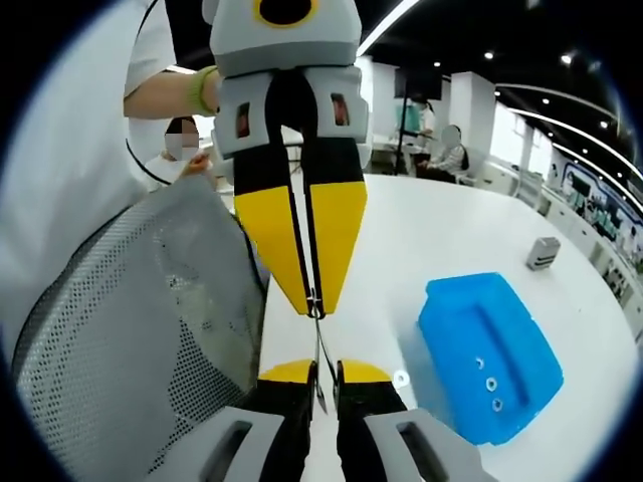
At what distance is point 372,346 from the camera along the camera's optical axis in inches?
7.44

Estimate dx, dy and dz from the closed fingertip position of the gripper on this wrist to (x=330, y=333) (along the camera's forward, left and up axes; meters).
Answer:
(0.076, -0.002, -0.014)

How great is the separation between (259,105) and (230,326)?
184mm

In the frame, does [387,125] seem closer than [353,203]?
No

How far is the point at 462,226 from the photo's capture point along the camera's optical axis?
0.404m

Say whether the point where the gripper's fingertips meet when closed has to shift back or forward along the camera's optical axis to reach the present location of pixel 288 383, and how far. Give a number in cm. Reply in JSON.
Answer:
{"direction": "back", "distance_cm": 5.1}

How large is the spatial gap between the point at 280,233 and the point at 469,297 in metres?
0.238

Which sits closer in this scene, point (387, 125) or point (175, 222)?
point (175, 222)

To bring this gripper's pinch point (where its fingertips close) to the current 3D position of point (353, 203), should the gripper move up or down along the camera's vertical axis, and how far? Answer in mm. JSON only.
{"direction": "up", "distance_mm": 81}

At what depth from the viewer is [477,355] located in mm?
164

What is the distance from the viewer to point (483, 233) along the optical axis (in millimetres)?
386

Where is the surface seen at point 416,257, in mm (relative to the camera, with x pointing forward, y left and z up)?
(306, -143, 0)

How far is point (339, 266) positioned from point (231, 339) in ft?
0.521

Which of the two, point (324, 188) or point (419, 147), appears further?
point (419, 147)

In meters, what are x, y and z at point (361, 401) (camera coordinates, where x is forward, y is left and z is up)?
(0.063, -0.013, -0.052)

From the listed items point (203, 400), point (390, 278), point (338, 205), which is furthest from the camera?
point (390, 278)

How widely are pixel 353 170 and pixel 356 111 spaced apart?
3.2cm

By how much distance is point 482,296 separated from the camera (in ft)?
0.683

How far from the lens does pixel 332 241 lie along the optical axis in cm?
7.2

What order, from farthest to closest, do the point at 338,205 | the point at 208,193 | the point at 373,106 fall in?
the point at 373,106
the point at 208,193
the point at 338,205

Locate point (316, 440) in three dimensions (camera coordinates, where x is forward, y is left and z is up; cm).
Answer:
(11.8, 0.5, -14.0)

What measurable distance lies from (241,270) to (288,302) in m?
0.065

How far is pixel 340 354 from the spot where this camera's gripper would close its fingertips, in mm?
65

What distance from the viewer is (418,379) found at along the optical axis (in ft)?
0.517

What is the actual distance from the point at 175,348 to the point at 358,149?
19.4cm

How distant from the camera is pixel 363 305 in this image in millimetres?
232

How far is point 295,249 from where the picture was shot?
71mm
